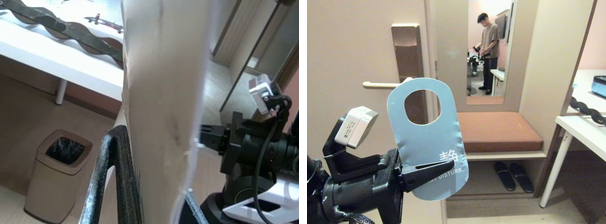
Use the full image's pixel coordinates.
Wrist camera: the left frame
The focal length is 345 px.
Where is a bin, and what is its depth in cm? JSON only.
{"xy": [56, 175], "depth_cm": 117.7}
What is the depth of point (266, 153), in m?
0.43
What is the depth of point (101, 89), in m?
0.74
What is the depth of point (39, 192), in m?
1.24
